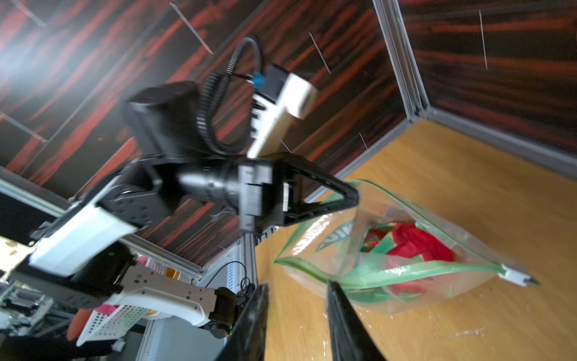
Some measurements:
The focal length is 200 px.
> Range to the spot at pixel column 98, row 294? Reply in plain English.
Depth: 12.5 inches.
> The spot at pixel column 71, row 89 and the spot at pixel column 189, row 135: which is further from the camera? Reply in plain English.
The more distant is the spot at pixel column 71, row 89.
> Work out how far the spot at pixel column 153, row 127 is from the camera's viewpoint. Reply in plain English.
About 7.0 inches from the camera.
> what depth is the spot at pixel column 458, row 146 at
Reply in plain English.
I'd estimate 20.0 inches.
> Checking: how far is the spot at pixel column 307, row 323 from my camera right now? Reply in plain English.
About 18.6 inches from the camera.
> Depth of the spot at pixel column 280, row 311 from the viewer? Reply in plain English.
Roughly 20.9 inches.
